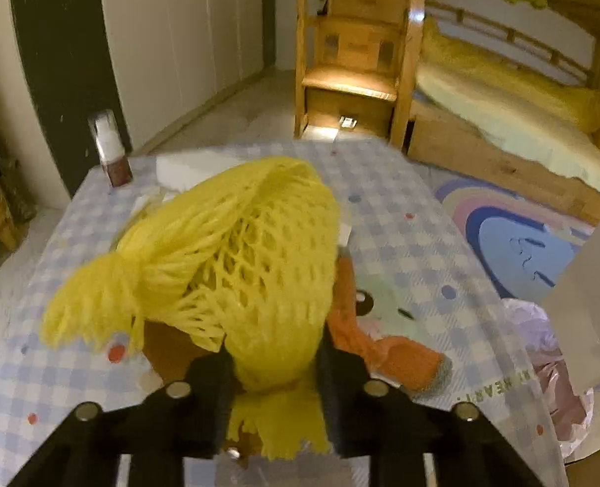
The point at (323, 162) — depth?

The camera is 37.0 cm from the point at (323, 162).

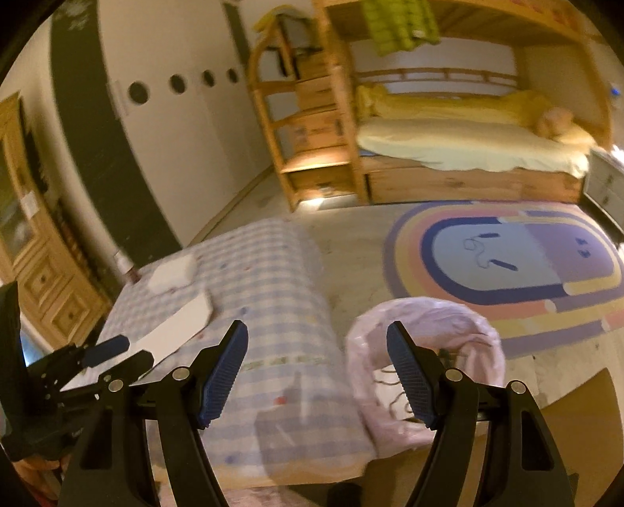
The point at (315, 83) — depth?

The camera is 157.7 cm from the point at (315, 83).

